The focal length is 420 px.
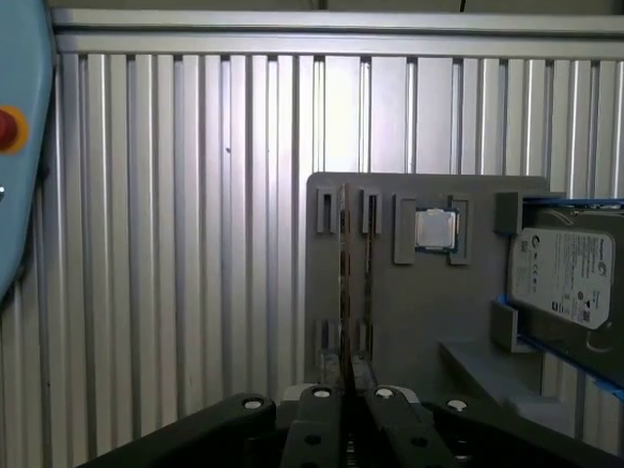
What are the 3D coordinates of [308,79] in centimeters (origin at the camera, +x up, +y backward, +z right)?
(13.0, -35.5, -0.3)

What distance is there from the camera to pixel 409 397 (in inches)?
4.57

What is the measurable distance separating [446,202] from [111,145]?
286 millimetres

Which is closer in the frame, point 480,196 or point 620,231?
point 620,231

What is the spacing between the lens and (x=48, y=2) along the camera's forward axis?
1.181 feet

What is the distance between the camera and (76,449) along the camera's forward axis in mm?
372

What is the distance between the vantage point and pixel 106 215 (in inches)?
14.13

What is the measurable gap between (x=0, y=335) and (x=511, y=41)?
51.1cm

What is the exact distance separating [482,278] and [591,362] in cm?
11.5

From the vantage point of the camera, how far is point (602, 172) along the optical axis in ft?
1.190

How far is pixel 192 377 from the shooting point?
369 mm

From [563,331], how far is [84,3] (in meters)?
0.465

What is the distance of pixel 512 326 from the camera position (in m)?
0.325

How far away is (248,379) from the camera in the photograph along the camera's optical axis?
1.212 feet

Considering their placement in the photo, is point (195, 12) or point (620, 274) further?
point (195, 12)

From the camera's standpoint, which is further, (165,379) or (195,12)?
(165,379)

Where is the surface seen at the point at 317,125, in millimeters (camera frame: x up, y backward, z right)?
(91, -357, 5)
